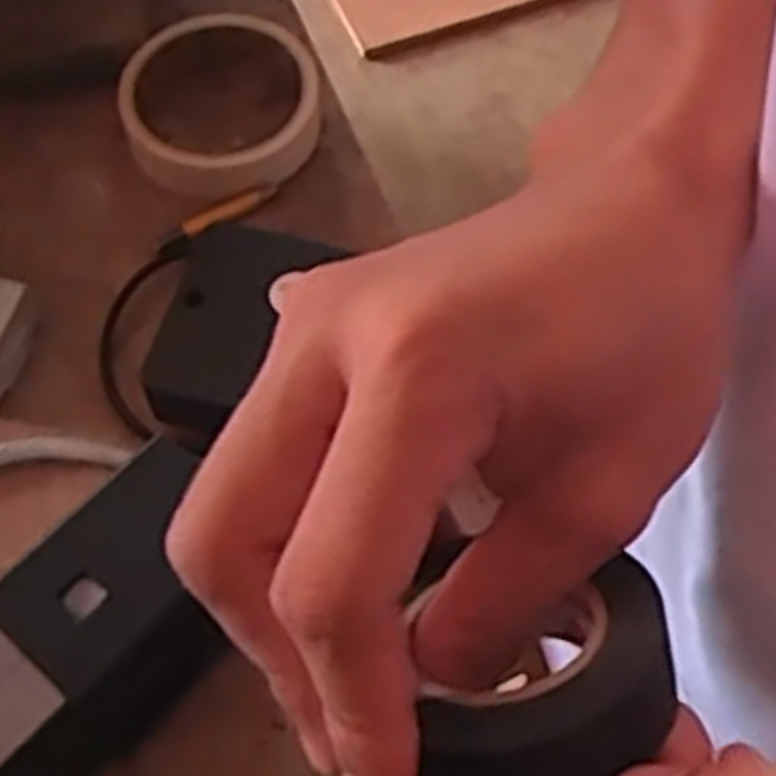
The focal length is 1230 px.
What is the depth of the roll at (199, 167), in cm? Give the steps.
Edges: (116, 107), (322, 107)
Real size: about 9.4 cm
Size in the image = 322 - 116 = 206 px
Distance = focal length * real size / size in the image = 1230 * 9.4 / 206 = 56.1 cm
